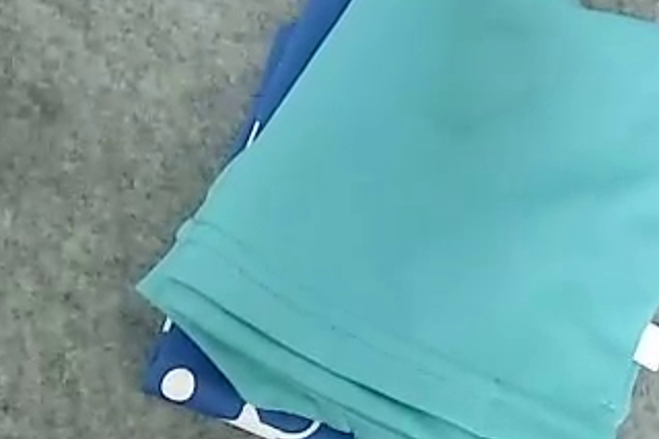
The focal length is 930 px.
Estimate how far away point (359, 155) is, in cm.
27.8
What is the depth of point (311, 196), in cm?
27.2
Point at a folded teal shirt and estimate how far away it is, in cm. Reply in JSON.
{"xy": [456, 256], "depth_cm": 28.1}
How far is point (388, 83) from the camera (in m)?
0.282
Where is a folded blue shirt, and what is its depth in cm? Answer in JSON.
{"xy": [272, 402], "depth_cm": 27.4}
